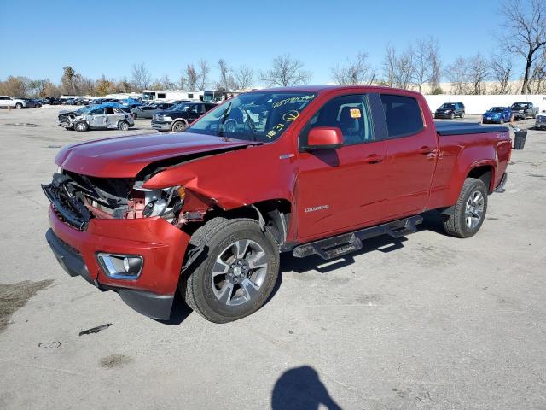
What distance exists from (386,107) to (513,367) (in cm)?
282

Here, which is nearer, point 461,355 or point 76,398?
point 76,398

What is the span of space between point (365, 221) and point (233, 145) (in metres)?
1.75

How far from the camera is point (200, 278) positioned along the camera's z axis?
10.7 feet

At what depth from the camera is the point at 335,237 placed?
4230 millimetres

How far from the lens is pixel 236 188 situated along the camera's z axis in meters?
3.32

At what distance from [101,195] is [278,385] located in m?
1.93

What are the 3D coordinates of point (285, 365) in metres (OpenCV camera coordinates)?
(0.09, 1.13, 3.06)

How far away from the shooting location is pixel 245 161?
11.3ft

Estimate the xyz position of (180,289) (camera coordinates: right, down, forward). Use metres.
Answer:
(-0.73, 0.67, 3.40)

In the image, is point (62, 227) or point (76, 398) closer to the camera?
point (76, 398)

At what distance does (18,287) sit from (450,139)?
5.06 metres

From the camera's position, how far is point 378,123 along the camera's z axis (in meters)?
4.54

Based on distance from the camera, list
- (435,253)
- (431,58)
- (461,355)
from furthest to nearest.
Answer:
(431,58)
(435,253)
(461,355)

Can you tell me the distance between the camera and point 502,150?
626 cm

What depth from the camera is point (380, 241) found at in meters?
5.76

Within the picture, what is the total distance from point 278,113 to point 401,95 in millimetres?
1700

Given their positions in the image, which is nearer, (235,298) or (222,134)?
(235,298)

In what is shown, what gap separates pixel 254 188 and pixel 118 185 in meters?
1.04

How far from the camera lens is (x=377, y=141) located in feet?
14.7

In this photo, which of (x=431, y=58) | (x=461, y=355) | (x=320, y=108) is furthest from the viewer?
(x=431, y=58)

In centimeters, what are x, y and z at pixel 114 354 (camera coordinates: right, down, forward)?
(-116, 109, 316)

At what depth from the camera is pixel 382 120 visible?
4.59 meters
